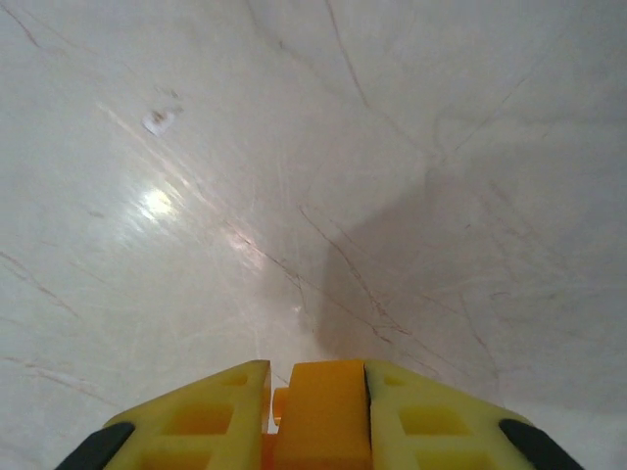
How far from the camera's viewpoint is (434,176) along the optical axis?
97 millimetres

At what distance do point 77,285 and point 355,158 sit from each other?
9.6 cm

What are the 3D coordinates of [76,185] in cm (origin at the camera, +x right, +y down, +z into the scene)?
(-6.8, -1.5, 11.1)

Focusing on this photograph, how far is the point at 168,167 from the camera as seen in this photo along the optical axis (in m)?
0.106

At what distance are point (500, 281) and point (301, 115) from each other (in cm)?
6.9

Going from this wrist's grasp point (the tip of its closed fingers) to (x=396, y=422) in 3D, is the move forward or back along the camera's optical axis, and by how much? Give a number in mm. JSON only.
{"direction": "back", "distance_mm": 30}

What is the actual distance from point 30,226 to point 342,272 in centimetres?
9.6

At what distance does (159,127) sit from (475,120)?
0.266 ft

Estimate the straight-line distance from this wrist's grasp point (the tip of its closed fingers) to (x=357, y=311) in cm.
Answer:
2.6

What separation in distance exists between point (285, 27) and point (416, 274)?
7.1cm

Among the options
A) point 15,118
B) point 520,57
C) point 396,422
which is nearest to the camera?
point 396,422

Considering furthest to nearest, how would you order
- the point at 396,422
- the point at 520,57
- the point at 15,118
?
1. the point at 15,118
2. the point at 520,57
3. the point at 396,422

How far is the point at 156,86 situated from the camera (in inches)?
3.91

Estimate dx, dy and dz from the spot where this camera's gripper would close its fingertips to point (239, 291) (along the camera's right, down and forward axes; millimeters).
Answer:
(-22, -19, 22)

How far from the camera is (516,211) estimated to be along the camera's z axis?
0.320ft

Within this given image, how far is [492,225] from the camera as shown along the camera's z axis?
0.326 feet

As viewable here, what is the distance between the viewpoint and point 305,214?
0.344 ft

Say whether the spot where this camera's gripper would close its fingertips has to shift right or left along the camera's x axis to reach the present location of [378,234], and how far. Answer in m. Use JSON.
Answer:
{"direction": "right", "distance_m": 0.017}

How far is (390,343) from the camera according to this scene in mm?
114

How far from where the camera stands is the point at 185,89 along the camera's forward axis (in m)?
0.099

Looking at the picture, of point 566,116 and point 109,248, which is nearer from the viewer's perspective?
point 566,116

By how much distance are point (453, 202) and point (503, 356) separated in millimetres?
49

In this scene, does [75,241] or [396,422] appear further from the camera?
[75,241]

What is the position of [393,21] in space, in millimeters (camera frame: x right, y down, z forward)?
(19, -50, 88)

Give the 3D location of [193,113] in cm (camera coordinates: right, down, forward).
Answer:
(-3.0, -3.2, 10.0)

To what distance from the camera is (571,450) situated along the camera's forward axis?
0.386ft

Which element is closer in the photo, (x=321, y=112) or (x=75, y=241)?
(x=321, y=112)
